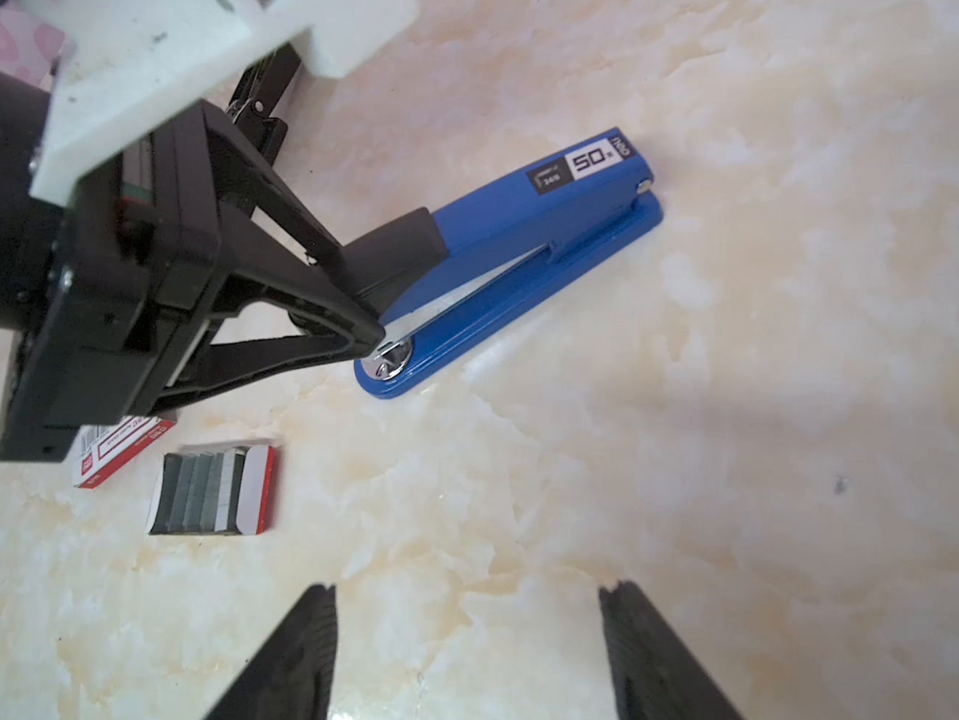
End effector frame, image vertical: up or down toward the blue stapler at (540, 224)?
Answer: I'd say up.
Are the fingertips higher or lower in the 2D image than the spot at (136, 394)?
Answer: The fingertips are lower in the 2D image.
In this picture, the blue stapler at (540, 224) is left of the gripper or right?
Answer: The blue stapler at (540, 224)? right.
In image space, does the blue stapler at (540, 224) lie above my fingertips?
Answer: Yes.
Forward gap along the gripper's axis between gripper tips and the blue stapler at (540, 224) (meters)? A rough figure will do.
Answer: That'd be 0.12 m.
